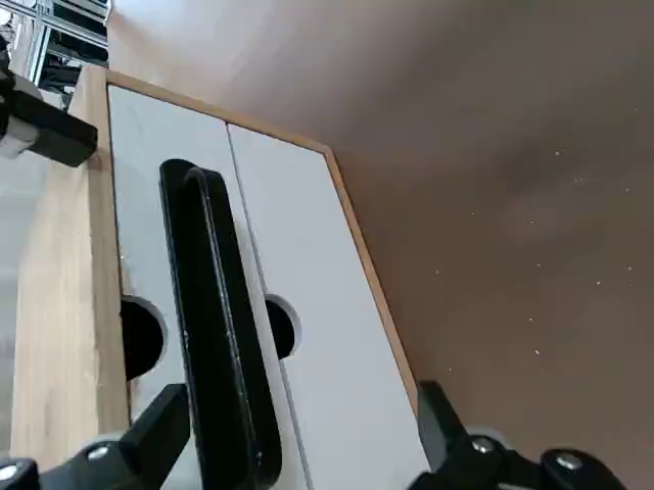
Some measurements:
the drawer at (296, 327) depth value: 0.25 metres
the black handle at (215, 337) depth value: 0.19 metres
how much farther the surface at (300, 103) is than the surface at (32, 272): 0.10 metres
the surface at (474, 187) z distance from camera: 0.27 metres
